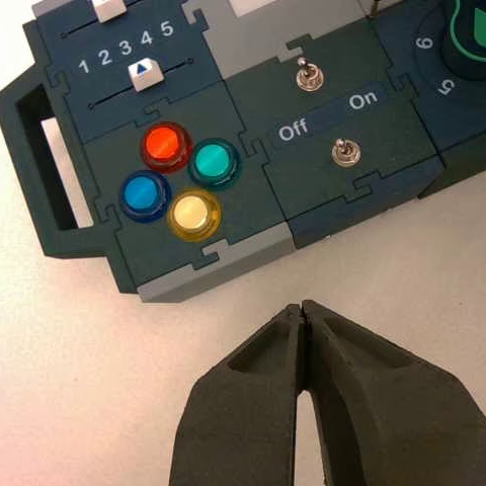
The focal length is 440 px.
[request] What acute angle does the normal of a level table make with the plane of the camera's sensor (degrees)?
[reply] around 79 deg
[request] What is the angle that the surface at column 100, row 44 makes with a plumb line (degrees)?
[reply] around 89 deg
